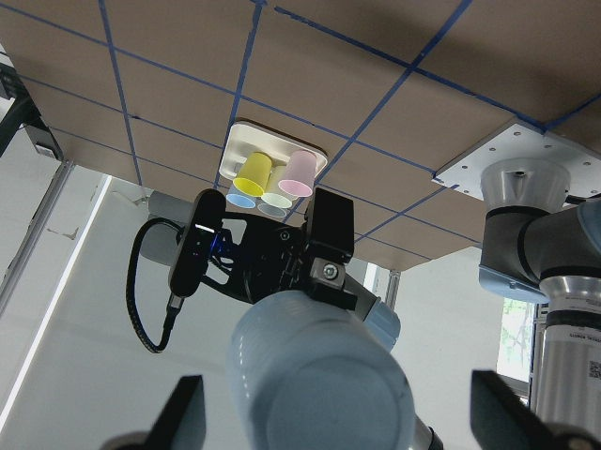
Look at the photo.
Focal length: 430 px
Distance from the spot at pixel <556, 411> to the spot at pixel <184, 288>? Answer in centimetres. 49.2 centimetres
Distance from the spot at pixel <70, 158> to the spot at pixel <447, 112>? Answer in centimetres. 117.2 centimetres
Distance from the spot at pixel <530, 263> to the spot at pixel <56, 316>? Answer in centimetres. 227.4 centimetres
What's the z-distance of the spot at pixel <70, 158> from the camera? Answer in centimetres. 136.8 centimetres
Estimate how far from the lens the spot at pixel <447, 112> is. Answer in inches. 28.4 inches
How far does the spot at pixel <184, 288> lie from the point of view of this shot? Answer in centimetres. 35.9 centimetres
